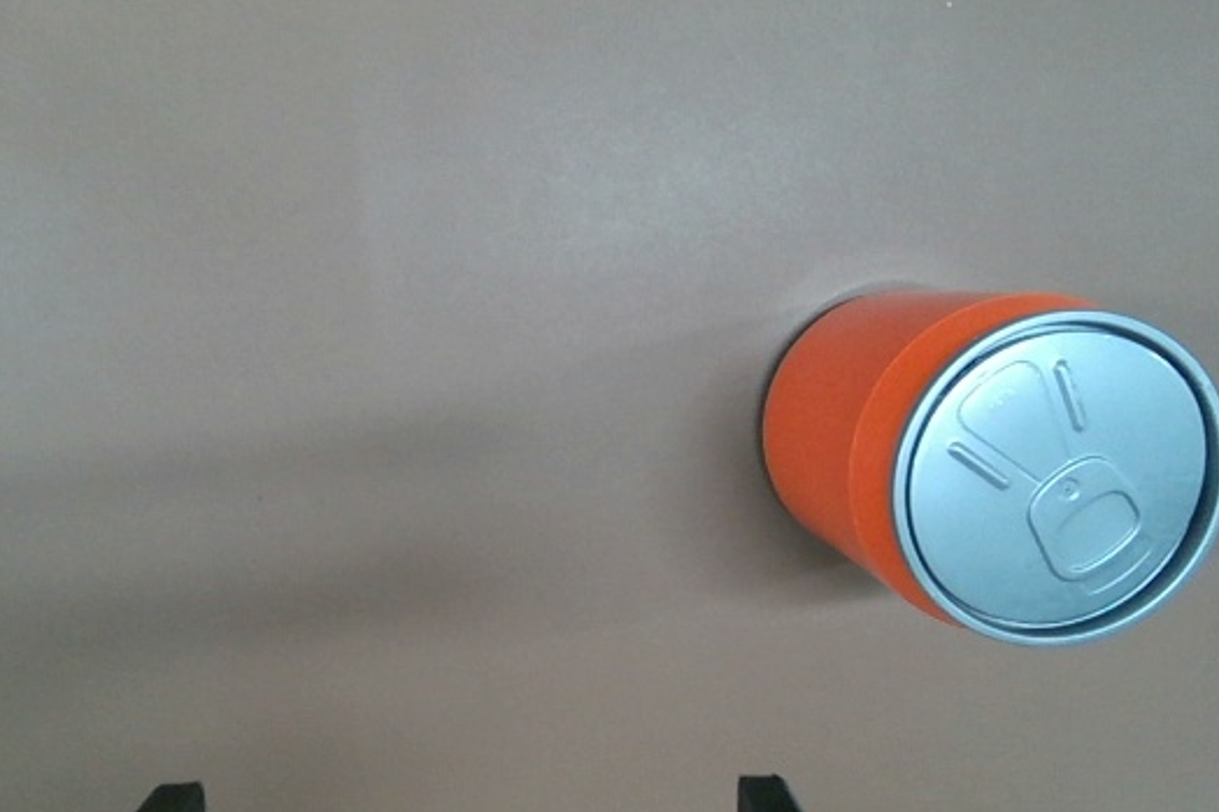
width (the orange can at pixel (1017, 454))	17 cm
est. length of the orange can at pixel (1017, 454)	25 cm
